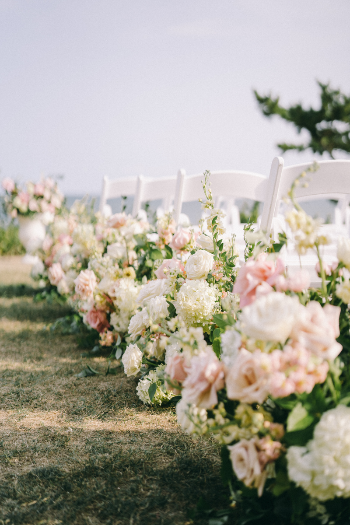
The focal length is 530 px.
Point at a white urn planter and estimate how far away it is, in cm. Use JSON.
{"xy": [31, 236], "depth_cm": 376.5}
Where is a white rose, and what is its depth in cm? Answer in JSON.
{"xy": [270, 317], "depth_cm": 93.4}
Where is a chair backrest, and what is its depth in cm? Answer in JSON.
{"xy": [219, 187], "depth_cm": 173.7}
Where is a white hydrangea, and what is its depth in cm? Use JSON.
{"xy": [124, 303], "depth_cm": 177.9}
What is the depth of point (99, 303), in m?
1.912
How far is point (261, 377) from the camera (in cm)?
95.1
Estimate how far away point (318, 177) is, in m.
1.515
